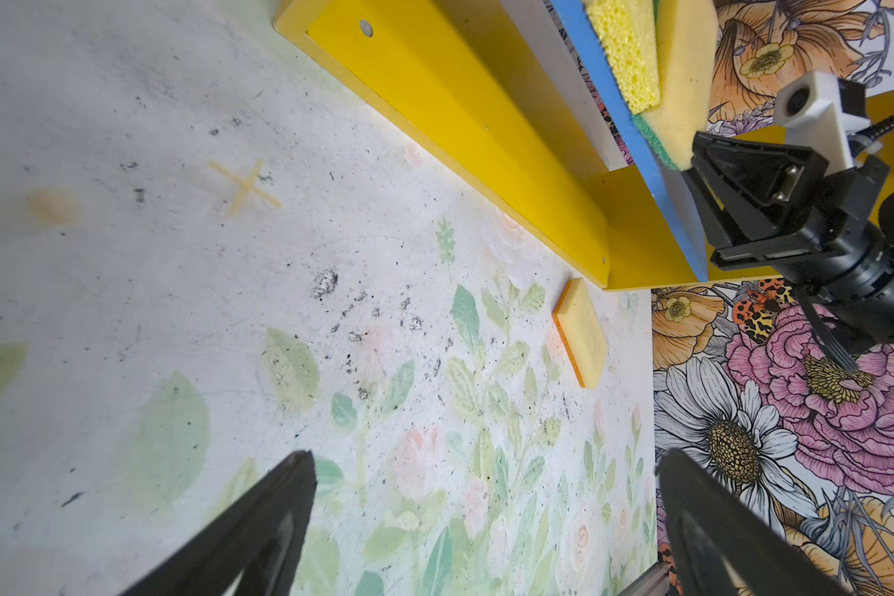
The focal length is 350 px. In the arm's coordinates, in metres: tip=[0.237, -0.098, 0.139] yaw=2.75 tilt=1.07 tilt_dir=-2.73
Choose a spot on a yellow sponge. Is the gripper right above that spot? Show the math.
Yellow sponge: at (576, 320)
Where the gripper would land: (273, 420)
Gap right in the picture ≈ 0.321 m
Gap up in the picture ≈ 0.066 m
Picture right, in the arm's axes = (cos(yaw), sin(yaw)) = (cos(2.75), sin(2.75)) = (-0.924, 0.382)
Picture up, in the arm's axes = (-sin(yaw), cos(yaw)) = (-0.382, -0.924)
Move = gap right × picture right + gap up × picture up = 0.321 × (-0.924, 0.382) + 0.066 × (-0.382, -0.924) = (-0.322, 0.062) m
Goal = tip + move = (0.237, -0.098) + (-0.322, 0.062) = (-0.085, -0.036) m
Length of the move = √((-0.322)² + 0.062²) = 0.328 m
Lined up (within 0.02 m)? 0.328 ≥ 0.02, so no
